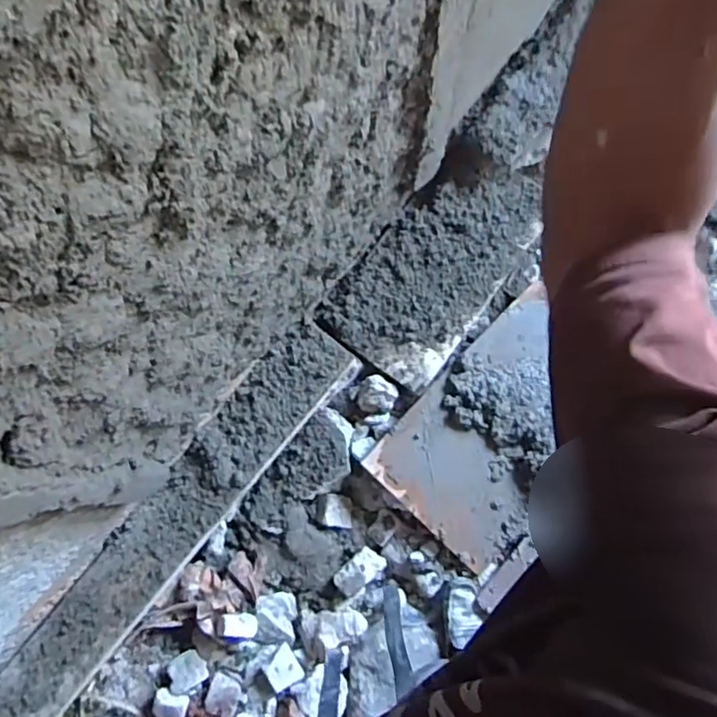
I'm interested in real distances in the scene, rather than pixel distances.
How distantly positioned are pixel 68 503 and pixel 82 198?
563 millimetres

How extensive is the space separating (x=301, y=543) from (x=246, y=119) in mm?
1075

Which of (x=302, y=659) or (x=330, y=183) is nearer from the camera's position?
(x=330, y=183)

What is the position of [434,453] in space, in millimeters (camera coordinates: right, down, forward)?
(185, 231, 1387)

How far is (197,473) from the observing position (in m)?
1.37

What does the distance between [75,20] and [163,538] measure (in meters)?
1.21

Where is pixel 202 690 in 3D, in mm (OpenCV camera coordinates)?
(-385, 819, 1415)

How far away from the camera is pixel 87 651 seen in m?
1.33

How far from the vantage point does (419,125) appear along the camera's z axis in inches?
44.38

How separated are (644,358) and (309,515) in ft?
4.18

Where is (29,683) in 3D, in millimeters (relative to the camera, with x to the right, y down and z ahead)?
(-757, 748, 1318)

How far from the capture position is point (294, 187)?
0.85m

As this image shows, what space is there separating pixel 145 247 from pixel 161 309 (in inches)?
5.41

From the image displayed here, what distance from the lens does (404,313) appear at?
144.7 centimetres

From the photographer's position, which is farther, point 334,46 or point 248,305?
point 248,305

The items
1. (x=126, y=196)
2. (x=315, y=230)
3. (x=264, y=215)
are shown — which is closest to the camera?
(x=126, y=196)

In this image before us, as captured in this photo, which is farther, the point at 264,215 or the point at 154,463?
the point at 154,463

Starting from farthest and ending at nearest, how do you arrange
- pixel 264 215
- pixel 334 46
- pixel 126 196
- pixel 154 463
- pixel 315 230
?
pixel 154 463 > pixel 315 230 > pixel 264 215 > pixel 334 46 > pixel 126 196

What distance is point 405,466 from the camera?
4.549ft

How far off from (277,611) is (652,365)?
1.35m

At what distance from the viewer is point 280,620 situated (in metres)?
1.41

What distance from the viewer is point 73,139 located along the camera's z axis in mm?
441

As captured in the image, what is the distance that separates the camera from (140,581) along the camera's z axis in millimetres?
1344
